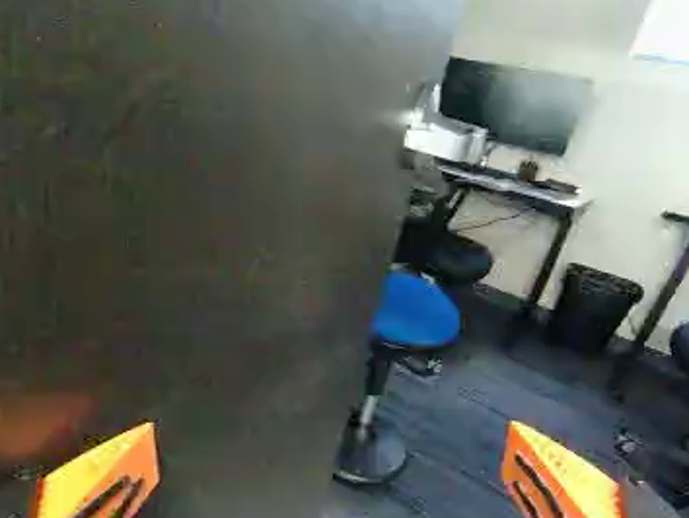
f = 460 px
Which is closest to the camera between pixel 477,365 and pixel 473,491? That's pixel 473,491.
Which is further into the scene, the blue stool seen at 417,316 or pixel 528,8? Pixel 528,8, by depth.
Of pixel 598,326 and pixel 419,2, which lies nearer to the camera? Pixel 419,2 is closer to the camera.
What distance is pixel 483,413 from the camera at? Close to 1.75 m.
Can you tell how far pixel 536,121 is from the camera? I'd say 2.52 m.
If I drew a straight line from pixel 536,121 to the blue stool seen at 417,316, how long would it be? My estimate is 1.78 m.
